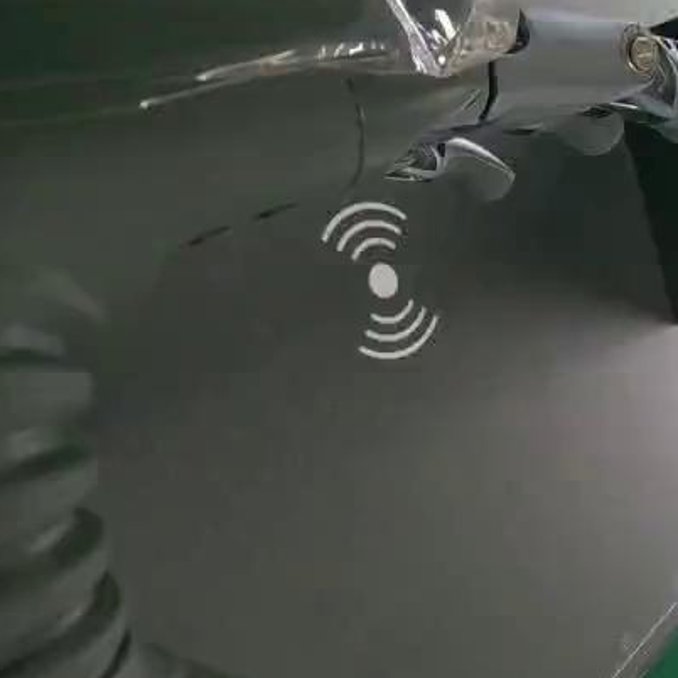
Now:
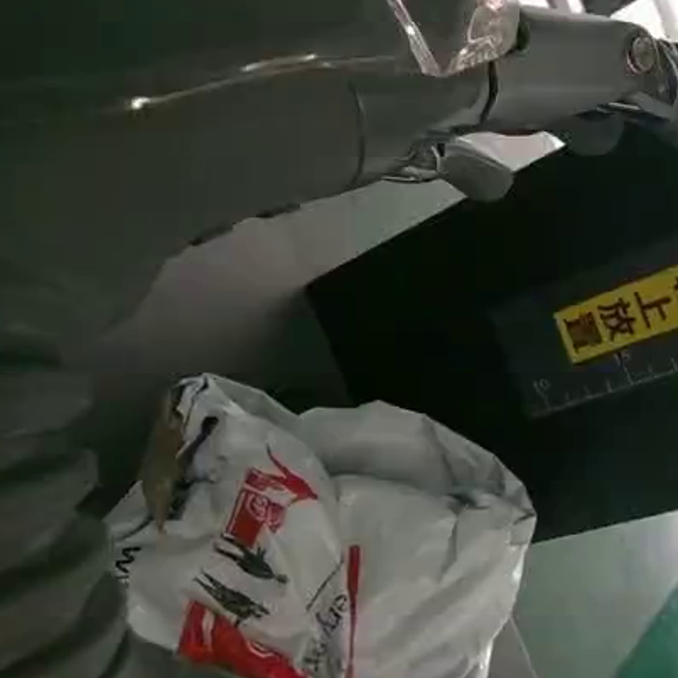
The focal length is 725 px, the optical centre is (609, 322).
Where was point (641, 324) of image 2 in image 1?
out of view
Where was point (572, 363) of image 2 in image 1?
out of view
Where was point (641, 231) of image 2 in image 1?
out of view
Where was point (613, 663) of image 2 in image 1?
out of view
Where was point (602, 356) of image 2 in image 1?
out of view
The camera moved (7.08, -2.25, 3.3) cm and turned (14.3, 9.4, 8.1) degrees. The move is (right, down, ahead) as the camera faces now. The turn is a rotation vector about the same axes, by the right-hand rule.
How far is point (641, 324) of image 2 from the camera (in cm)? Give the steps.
Same point in image 1: out of view, so can't triangulate
Depth ≈ 28.3 cm
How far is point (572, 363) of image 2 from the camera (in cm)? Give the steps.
Same point in image 1: out of view, so can't triangulate
Depth ≈ 30.0 cm
